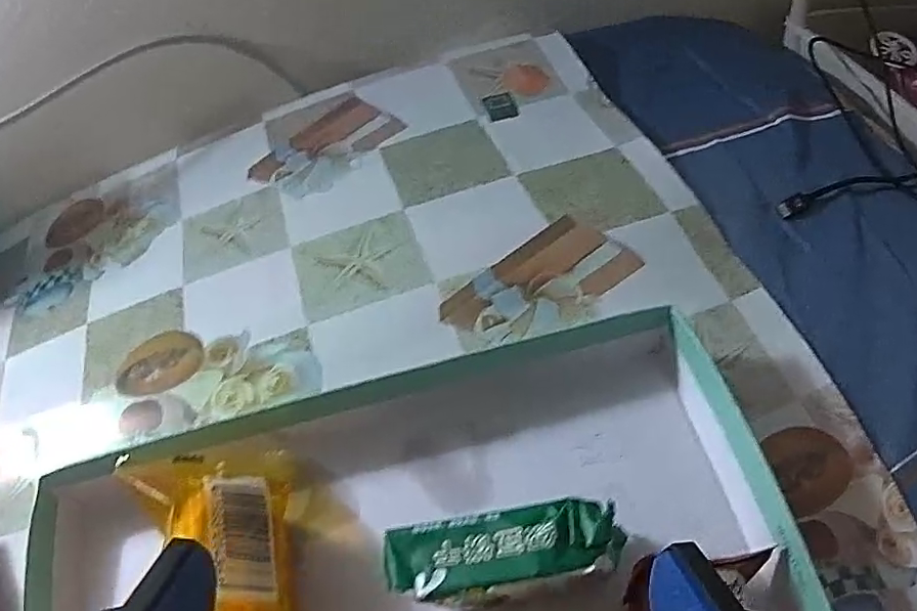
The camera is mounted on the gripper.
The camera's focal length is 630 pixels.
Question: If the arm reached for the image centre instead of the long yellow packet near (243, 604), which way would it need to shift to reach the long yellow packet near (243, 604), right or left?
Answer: Left

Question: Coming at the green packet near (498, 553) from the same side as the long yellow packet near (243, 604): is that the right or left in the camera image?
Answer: Left

